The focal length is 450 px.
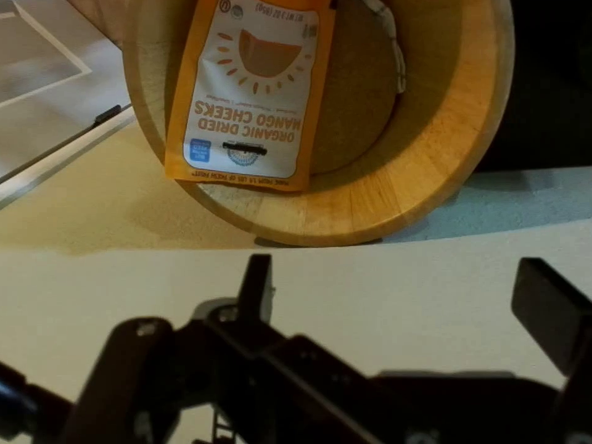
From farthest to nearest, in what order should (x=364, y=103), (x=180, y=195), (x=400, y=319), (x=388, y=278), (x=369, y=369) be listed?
1. (x=180, y=195)
2. (x=364, y=103)
3. (x=388, y=278)
4. (x=400, y=319)
5. (x=369, y=369)

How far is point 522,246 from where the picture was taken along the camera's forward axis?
0.408 meters

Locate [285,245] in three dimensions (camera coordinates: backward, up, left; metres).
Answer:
(-0.459, -0.024, 0.010)

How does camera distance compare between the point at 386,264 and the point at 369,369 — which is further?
the point at 386,264

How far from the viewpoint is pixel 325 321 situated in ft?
1.174

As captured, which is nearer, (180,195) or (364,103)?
(364,103)

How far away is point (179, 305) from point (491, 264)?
0.903 ft

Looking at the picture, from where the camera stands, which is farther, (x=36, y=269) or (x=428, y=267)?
(x=36, y=269)

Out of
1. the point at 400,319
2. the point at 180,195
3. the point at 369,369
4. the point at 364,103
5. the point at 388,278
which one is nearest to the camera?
the point at 369,369

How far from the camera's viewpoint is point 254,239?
47.3 cm

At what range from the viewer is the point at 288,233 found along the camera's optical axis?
1.445ft

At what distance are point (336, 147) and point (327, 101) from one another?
0.158 ft

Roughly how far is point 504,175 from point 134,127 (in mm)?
745

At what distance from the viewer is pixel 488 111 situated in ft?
1.171

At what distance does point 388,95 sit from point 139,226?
320 mm

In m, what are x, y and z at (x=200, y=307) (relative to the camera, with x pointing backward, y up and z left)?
(-0.388, -0.073, 0.081)

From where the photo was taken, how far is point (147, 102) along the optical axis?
1.285ft

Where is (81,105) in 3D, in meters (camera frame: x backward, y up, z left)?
(-1.045, 0.265, 0.490)

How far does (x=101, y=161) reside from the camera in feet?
2.604

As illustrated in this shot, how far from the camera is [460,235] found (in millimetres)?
435

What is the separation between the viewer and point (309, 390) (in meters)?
0.082

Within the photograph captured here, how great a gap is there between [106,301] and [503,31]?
0.398m

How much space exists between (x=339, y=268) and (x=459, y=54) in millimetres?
211
